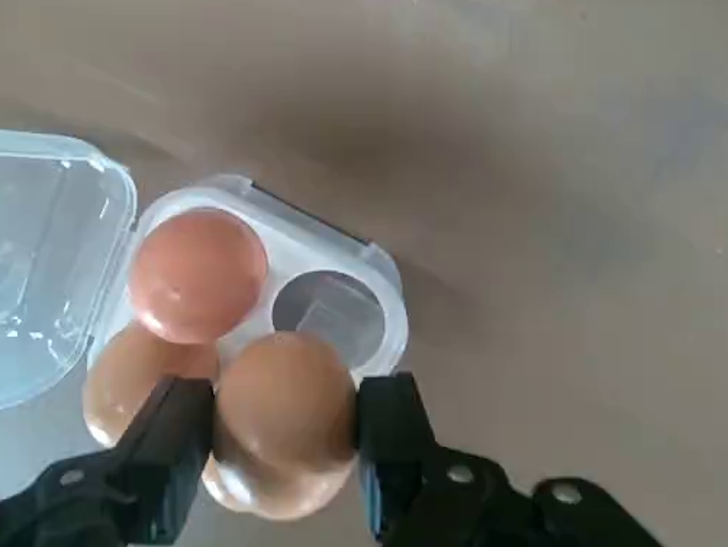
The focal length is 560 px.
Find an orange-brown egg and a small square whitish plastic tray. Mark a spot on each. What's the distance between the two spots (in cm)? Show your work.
Orange-brown egg: at (197, 273), depth ~ 17.5 cm
Small square whitish plastic tray: at (334, 288), depth ~ 22.7 cm
Difference in the image plane ~ 4.5 cm
Depth difference = 22.7 - 17.5 = 5.2 cm
Total distance = sqrt(difference in the image plane**2 + depth difference**2) = sqrt(4.5**2 + 5.2**2) = 6.9 cm
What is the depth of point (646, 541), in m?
0.08
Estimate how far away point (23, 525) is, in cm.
8.7
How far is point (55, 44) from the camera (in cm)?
21.4
